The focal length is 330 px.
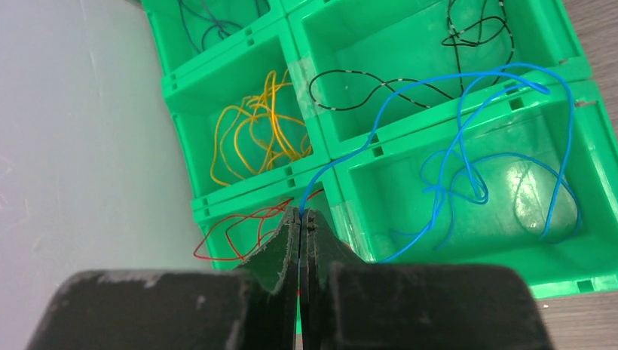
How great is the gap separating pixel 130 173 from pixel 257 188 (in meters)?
0.143

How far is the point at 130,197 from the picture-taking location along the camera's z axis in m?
0.313

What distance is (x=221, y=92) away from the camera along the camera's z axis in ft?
1.078

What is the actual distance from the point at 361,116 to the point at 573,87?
0.159 meters

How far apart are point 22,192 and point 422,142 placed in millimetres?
287

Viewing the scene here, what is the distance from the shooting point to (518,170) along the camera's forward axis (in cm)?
26.0

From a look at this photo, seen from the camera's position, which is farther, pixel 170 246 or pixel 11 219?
pixel 170 246

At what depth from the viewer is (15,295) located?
0.218 meters

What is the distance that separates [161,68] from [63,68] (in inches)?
4.67

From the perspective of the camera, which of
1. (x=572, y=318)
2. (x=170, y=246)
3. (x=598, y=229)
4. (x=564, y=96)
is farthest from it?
(x=170, y=246)

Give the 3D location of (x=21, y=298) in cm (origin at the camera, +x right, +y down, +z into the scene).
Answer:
(-19.5, 8.4, 22.1)

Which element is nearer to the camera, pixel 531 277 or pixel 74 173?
pixel 531 277

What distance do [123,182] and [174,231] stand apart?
0.246 feet

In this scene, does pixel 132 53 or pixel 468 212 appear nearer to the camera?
pixel 468 212

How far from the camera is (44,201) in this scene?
0.246 metres

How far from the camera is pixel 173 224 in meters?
0.352

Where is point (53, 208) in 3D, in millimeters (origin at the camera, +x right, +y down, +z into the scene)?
(-198, 26, 251)

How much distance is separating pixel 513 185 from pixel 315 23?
207 millimetres

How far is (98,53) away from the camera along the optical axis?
0.319 meters

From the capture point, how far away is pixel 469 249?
0.275 m

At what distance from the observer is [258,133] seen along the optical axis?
35.1 cm

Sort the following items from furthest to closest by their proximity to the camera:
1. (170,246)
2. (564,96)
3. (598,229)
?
(170,246)
(598,229)
(564,96)

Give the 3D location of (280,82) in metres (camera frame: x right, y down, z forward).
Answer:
(-0.029, -0.094, 0.331)
